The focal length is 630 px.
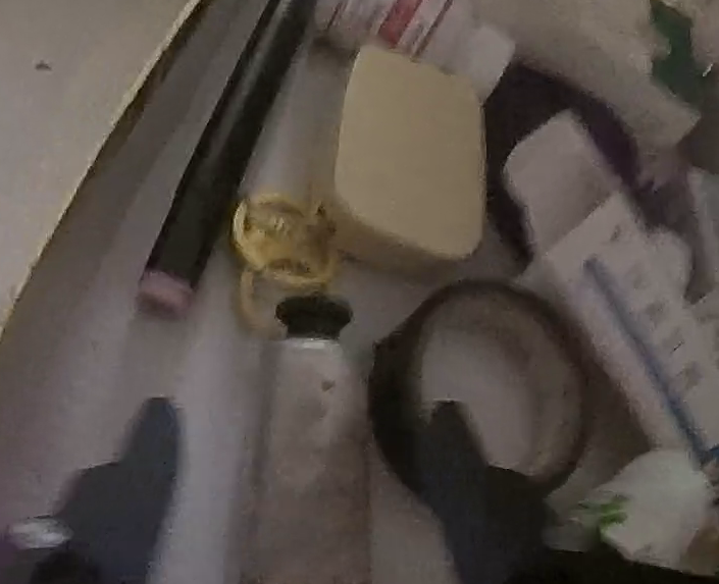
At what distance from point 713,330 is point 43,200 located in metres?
0.912

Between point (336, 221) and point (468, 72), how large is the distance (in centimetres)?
6.8

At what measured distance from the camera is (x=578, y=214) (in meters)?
0.154

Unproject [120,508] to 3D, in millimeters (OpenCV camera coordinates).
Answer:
(-34, 31, 82)

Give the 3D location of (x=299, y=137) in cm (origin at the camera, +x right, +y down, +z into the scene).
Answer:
(-1.7, -4.4, 17.3)

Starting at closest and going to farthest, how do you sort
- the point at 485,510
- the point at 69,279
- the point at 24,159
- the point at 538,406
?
the point at 485,510
the point at 69,279
the point at 538,406
the point at 24,159

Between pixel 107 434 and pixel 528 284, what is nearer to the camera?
pixel 107 434

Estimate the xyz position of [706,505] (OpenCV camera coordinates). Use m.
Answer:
(0.092, 0.056, 0.141)

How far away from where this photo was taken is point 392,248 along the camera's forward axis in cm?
15.6

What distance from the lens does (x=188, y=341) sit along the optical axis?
14.1cm

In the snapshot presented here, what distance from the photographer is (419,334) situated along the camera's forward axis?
0.145 metres

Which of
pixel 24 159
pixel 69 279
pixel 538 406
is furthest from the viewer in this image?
pixel 24 159

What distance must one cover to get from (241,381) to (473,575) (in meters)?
0.079

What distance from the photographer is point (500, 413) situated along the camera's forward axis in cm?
16.1

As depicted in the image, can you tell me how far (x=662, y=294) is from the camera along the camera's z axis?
0.157 meters

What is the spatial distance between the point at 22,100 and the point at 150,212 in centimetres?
96.0

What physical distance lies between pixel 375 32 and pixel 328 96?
24 millimetres

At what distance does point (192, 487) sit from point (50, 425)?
3.3 cm

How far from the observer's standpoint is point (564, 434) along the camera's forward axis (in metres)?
0.153

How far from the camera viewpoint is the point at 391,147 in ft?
0.524

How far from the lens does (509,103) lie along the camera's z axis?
0.595 feet

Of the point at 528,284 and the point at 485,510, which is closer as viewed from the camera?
the point at 485,510

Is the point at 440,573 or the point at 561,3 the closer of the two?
the point at 440,573
